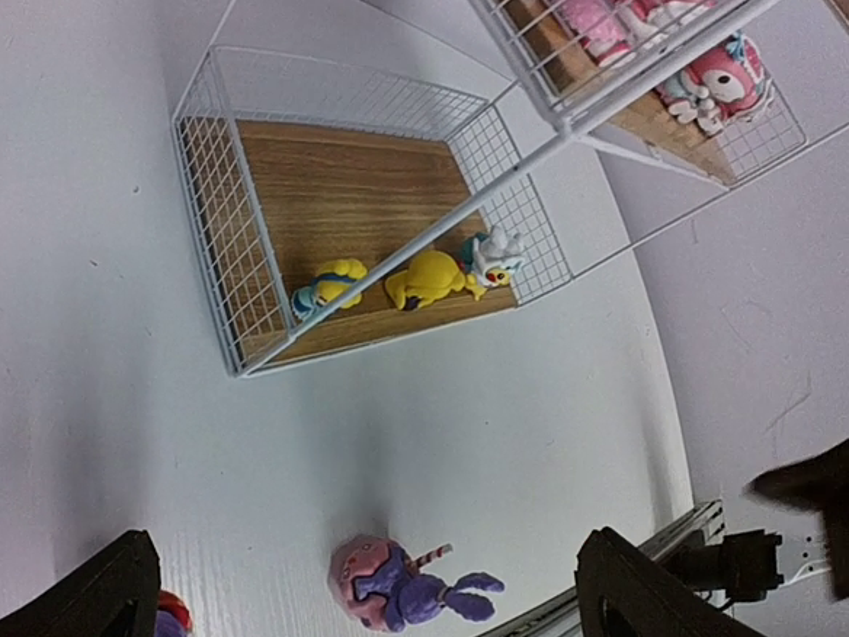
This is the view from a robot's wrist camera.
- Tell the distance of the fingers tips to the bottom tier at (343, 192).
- 33.1 cm
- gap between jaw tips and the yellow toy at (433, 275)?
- 26.5 cm
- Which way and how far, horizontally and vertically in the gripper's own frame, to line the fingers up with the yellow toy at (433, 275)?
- right: 4.4 cm, down: 3.6 cm
